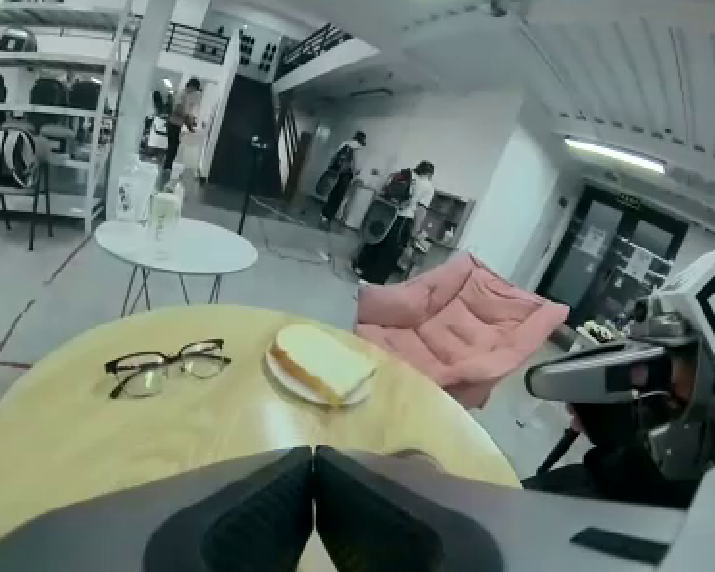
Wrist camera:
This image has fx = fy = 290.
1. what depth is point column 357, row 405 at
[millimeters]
352
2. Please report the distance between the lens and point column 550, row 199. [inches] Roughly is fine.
161
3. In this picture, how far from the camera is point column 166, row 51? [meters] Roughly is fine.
4.61
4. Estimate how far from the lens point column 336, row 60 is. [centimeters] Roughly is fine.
374
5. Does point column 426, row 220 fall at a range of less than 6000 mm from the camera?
yep
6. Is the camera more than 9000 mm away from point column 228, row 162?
nope
